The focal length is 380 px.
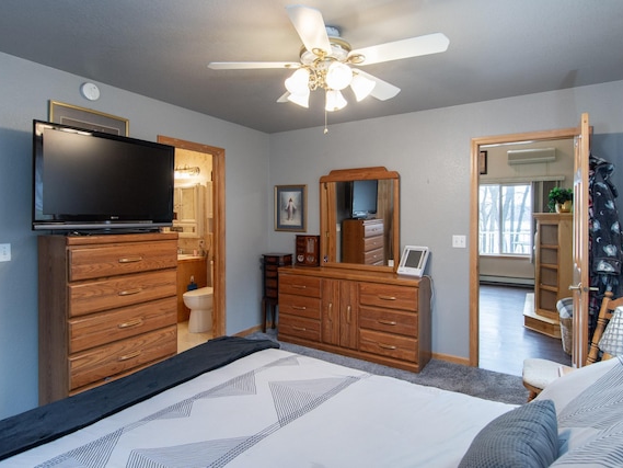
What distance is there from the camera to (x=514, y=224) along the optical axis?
297 inches

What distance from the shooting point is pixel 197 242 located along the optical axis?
529 cm

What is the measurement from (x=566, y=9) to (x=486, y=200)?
6254 mm

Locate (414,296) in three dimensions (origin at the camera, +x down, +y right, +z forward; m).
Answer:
(0.55, 0.90, 3.36)

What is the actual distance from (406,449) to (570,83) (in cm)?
309

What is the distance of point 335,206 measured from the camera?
4.24 m

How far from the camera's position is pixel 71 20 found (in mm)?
1935

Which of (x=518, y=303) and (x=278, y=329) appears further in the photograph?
(x=518, y=303)

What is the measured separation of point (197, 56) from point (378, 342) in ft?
9.10

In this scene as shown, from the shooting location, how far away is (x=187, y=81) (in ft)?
9.25

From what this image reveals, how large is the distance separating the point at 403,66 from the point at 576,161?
1.40 meters

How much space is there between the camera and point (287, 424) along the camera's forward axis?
1296 mm

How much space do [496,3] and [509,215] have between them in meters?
6.46

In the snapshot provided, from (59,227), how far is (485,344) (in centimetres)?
411

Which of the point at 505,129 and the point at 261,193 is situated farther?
the point at 261,193

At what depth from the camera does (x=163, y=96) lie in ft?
10.5

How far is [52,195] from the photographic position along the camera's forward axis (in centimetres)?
228

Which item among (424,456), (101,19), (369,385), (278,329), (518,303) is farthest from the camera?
(518,303)

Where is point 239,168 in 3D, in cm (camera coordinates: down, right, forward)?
(-74, -81, 423)

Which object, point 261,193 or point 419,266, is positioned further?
point 261,193

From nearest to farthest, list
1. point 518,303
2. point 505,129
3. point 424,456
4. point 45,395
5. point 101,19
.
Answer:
point 424,456
point 101,19
point 45,395
point 505,129
point 518,303

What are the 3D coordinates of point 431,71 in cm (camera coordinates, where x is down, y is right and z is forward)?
(-113, 84, 270)

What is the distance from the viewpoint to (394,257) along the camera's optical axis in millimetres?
3880
